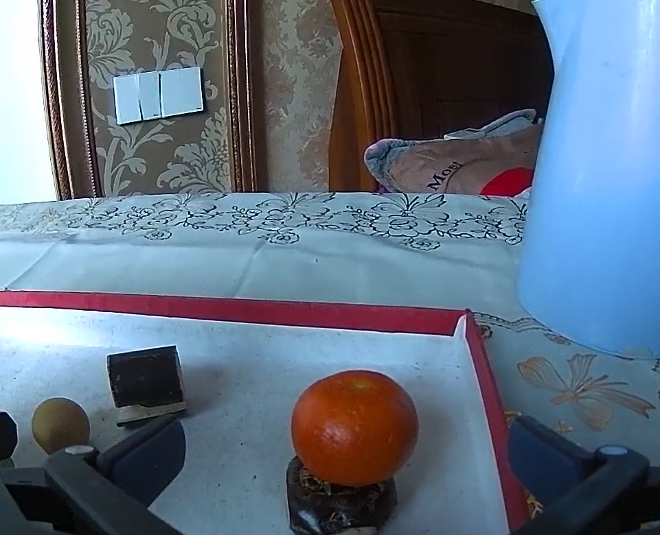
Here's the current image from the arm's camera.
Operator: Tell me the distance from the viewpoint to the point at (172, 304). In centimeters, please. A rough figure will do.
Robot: 28 cm, roughly.
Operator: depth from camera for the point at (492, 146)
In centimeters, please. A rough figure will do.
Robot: It's roughly 114 cm from the lens.
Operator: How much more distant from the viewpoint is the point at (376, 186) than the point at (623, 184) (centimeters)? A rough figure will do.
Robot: By about 89 cm.
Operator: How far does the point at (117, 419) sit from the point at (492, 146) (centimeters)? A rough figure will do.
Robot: roughly 110 cm
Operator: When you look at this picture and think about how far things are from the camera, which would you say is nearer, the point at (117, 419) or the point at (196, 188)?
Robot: Should be the point at (117, 419).
